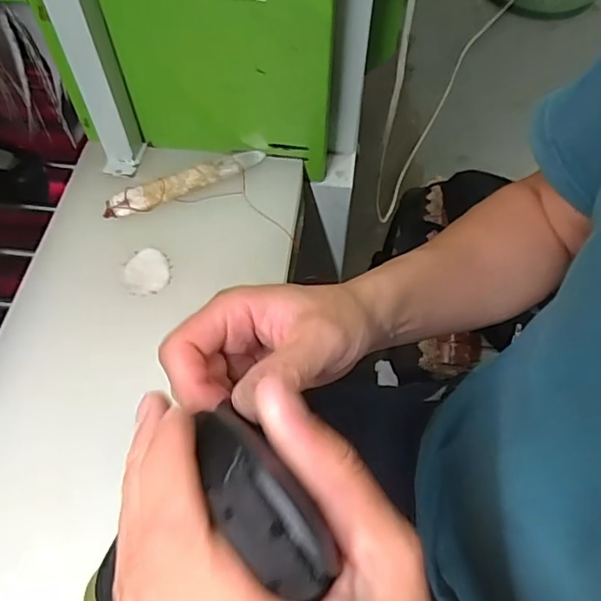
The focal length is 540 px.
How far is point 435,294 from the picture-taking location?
368mm

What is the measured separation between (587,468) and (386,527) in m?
0.16

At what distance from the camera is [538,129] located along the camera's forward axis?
389 millimetres

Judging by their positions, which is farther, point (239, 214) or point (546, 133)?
point (239, 214)

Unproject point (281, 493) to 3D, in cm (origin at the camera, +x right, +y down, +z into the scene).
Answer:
(-0.5, 5.3, 14.9)

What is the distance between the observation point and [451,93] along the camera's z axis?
1740 mm

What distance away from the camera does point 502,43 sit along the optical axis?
6.050ft

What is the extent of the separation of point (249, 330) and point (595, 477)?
0.19m

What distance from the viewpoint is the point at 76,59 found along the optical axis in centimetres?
47.4

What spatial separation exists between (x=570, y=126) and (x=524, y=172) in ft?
4.56

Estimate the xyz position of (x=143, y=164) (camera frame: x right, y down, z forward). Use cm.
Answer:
(-16.5, -14.3, 56.8)

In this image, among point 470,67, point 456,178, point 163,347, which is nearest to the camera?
point 163,347

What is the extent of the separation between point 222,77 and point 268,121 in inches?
2.51

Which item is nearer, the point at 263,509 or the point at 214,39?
the point at 263,509

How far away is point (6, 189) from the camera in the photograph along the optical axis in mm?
609

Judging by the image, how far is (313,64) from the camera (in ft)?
1.58

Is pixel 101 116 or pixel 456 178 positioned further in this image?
pixel 456 178

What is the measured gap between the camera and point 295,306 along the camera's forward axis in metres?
0.30

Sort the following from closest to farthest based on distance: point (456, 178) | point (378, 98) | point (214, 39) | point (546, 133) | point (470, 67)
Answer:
point (546, 133) < point (214, 39) < point (456, 178) < point (378, 98) < point (470, 67)

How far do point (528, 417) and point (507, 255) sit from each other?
132mm

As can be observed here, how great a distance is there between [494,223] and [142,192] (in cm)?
33.0

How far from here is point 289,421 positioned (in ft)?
0.55

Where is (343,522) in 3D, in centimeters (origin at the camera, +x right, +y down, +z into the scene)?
(1.3, 6.9, 16.7)
